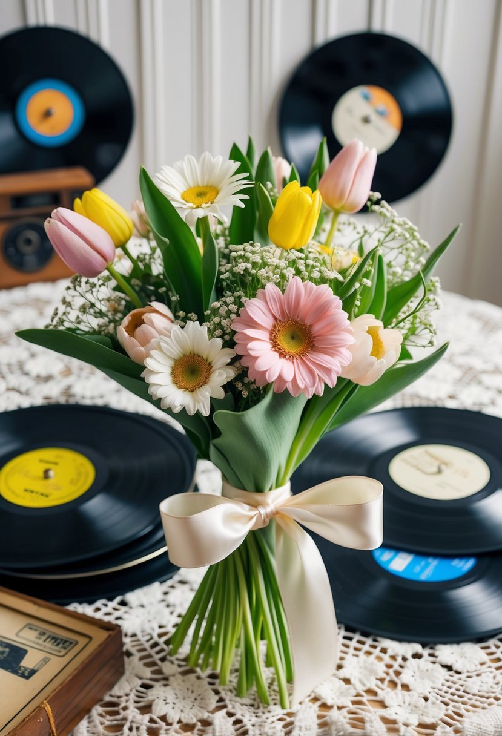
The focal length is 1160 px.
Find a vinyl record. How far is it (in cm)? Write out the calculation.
Pixel: (369, 109)
Opposite edges: (287, 83), (448, 136)
Span in the image = sqrt((448 - 287)**2 + (136 - 83)**2) = 169 px
Actual span ~ 34.7 cm
Depth = focal length * actual span / span in the image = 1160 * 34.7 / 169 = 238.2 cm
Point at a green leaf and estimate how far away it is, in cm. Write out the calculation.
Pixel: (174, 246)
Opposite edges: (144, 169), (201, 317)
Span in the image = sqrt((201 - 144)**2 + (317 - 169)**2) = 159 px
Actual span ~ 10.8 cm
Depth = focal length * actual span / span in the image = 1160 * 10.8 / 159 = 78.8 cm
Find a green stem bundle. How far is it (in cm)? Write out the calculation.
Pixel: (239, 620)
Opposite edges: (243, 695), (248, 534)
Span in the image = sqrt((248 - 243)**2 + (695 - 534)**2) = 161 px
Actual span ~ 11.4 cm
Depth = focal length * actual span / span in the image = 1160 * 11.4 / 161 = 82.1 cm
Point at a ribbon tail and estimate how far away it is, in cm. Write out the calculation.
Pixel: (306, 607)
Opposite edges: (291, 519), (318, 684)
Span in the image = sqrt((318 - 291)**2 + (684 - 519)**2) = 167 px
Actual span ~ 11.5 cm
Depth = focal length * actual span / span in the image = 1160 * 11.5 / 167 = 79.9 cm
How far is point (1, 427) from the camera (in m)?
1.102
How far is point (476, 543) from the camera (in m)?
0.918
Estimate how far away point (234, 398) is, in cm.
77.6
